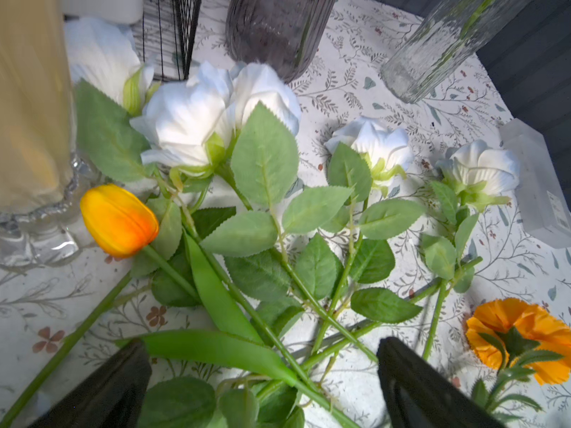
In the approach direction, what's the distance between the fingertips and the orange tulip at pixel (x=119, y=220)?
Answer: approx. 6.0 cm
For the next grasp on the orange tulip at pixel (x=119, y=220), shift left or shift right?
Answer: left
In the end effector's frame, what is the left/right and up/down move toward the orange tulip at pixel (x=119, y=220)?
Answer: left 8.2 cm / up 2.2 cm
